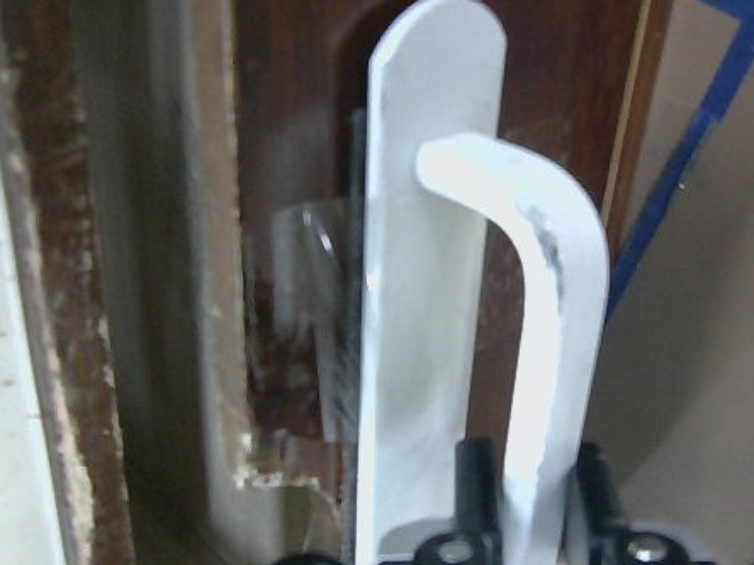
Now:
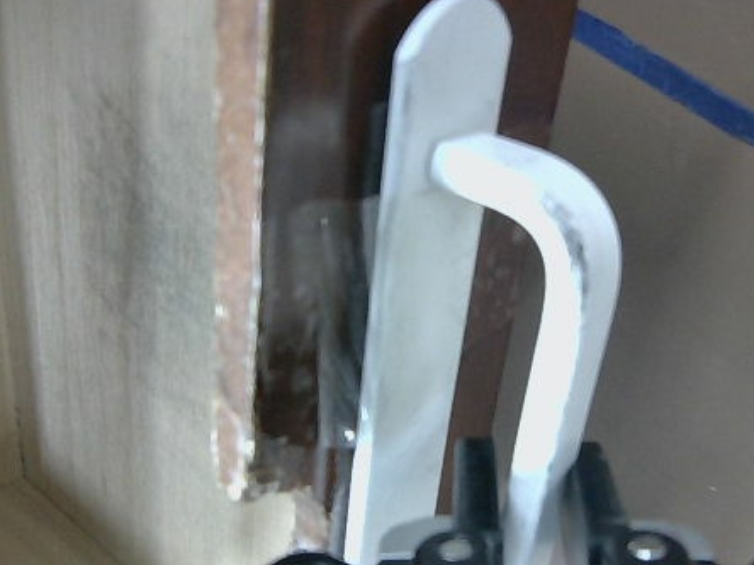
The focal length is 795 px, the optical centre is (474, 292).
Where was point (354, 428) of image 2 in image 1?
moved
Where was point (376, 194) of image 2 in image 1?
moved
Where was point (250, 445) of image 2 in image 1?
moved
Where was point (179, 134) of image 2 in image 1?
hidden
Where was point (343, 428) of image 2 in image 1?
moved
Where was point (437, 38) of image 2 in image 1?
moved
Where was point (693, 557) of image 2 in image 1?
on the gripper
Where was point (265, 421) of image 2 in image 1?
moved
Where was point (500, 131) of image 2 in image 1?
moved
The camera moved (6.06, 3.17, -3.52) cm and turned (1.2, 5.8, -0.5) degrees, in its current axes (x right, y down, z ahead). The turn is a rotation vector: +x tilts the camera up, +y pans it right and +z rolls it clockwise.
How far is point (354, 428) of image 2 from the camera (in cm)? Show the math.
Same point in image 1: it moved, so can't triangulate
Depth ≈ 13.5 cm
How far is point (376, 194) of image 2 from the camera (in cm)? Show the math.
Same point in image 1: it moved, so can't triangulate
Depth ≈ 11.8 cm
